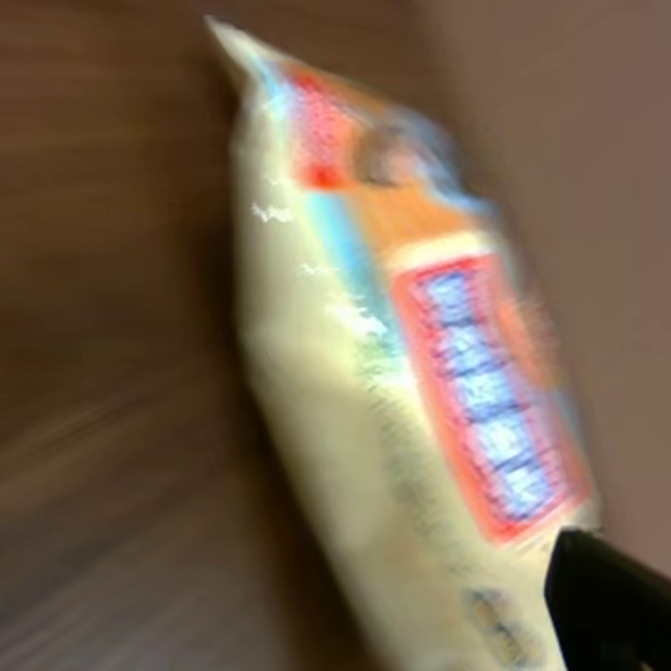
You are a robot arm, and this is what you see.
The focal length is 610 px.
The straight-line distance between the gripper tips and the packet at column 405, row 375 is 3 inches.
